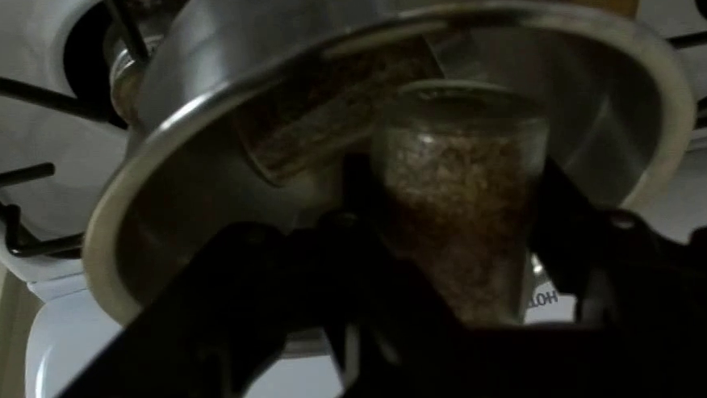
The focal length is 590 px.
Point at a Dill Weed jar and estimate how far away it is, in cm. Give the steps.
Location: (458, 141)
Opposite edges: (386, 194), (531, 210)
Span in the image = √((531 − 386)² + (210 − 194)²) = 146 px
Real span ≈ 3.4 cm
Depth = focal length × real span ÷ span in the image = 590 × 3.4 ÷ 146 = 13.7 cm
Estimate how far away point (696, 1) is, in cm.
31.1
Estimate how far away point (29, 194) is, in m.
0.33
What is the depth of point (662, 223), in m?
0.38
